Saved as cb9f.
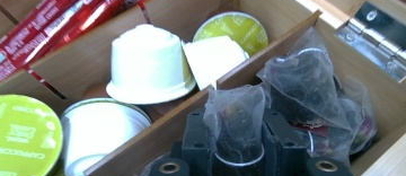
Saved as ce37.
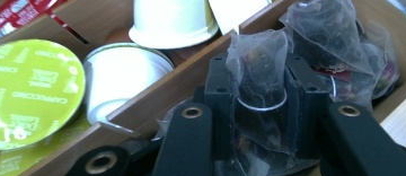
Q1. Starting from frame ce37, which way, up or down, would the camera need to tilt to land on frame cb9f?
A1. up

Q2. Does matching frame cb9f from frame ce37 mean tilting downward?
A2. no

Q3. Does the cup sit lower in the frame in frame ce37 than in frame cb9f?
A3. no

